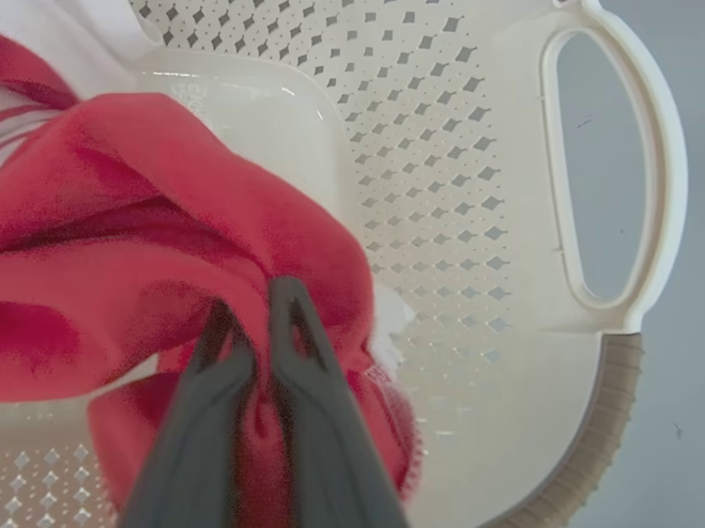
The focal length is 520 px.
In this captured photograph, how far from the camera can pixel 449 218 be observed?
0.710 feet

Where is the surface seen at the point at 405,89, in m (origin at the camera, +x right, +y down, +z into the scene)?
(0.022, -0.073, 0.221)

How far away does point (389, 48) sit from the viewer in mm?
216

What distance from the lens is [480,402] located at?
0.653 feet

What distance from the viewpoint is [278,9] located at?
22.0 cm

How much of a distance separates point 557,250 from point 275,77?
0.16 meters

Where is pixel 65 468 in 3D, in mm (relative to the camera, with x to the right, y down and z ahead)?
(-124, 90, 211)

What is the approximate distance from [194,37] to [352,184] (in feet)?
0.34

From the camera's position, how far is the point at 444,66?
20.5cm

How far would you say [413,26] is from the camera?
0.670 ft

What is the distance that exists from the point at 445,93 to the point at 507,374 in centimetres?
10.8

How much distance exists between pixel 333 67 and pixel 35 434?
0.729 feet

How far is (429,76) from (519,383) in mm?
120

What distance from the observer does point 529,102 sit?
18.6 cm

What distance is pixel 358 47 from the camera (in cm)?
22.5

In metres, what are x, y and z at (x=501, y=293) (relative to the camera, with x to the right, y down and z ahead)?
(0.053, 0.011, 0.202)

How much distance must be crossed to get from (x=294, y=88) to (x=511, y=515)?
8.06 inches

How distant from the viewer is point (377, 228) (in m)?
0.25
